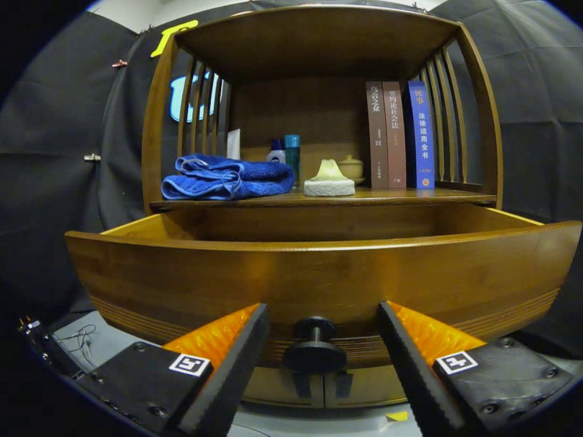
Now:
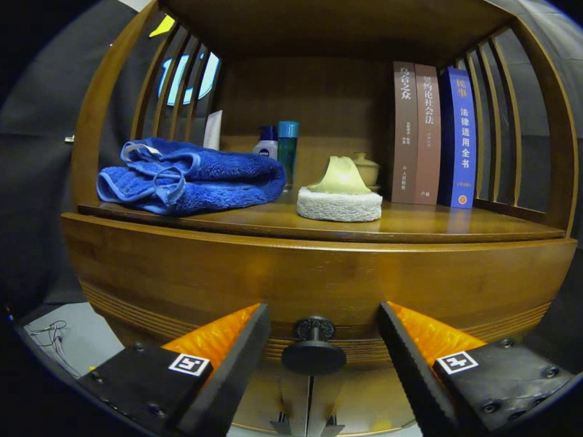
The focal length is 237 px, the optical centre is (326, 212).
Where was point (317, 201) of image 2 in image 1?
[315, 185]
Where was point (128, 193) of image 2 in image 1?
[195, 190]
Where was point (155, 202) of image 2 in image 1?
[219, 194]
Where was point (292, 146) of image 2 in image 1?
[296, 153]
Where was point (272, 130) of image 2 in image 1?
[280, 142]
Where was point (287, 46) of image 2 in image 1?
[282, 72]
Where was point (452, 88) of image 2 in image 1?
[411, 98]
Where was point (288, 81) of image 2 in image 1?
[287, 101]
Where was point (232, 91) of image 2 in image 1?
[244, 111]
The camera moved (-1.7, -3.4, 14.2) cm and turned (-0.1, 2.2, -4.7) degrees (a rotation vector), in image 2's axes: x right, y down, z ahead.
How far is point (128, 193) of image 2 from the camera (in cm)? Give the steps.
Match in image 1: (195, 190)
Lens distortion: too large to triangulate
Estimated depth: about 16.0 cm
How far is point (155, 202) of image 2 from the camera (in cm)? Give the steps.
Match in image 1: (219, 194)
Lens distortion: too large to triangulate
Estimated depth: about 16.3 cm
